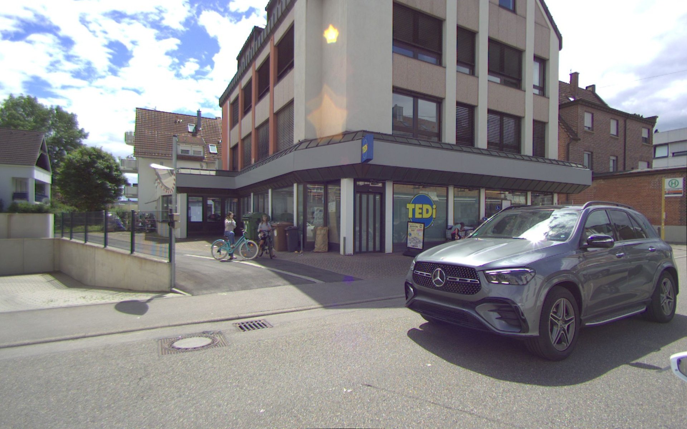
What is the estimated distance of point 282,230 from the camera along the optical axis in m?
13.3

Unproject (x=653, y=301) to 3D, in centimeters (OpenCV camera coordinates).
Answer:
(478, 126, 549)

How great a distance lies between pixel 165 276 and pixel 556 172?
16597mm

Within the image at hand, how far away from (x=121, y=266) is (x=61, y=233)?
29.6 feet

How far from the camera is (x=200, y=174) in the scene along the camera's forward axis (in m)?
20.7

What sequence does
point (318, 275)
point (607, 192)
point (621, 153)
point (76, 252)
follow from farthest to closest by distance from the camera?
point (621, 153) → point (607, 192) → point (76, 252) → point (318, 275)

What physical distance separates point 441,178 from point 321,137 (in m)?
4.68

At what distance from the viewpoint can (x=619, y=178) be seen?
23.2m

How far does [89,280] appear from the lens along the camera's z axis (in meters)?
11.6

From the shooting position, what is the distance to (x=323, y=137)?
40.2ft

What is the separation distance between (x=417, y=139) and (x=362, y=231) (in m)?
3.67

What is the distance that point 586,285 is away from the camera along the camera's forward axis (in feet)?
13.9

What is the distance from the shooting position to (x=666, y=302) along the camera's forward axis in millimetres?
5699

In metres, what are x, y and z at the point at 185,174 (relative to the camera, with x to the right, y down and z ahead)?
(-9.28, -2.32, 20.28)

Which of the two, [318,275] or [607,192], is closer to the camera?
[318,275]

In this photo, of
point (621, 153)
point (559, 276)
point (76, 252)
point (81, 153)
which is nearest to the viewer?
point (559, 276)

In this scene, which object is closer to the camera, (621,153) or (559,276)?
(559,276)

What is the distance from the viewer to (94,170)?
4070 cm

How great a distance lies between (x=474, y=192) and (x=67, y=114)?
6855cm

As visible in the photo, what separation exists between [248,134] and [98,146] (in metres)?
29.6

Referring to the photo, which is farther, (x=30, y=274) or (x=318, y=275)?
(x=30, y=274)

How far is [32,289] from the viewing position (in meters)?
10.3

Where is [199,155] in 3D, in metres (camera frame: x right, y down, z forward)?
(-15.38, -6.23, 36.91)
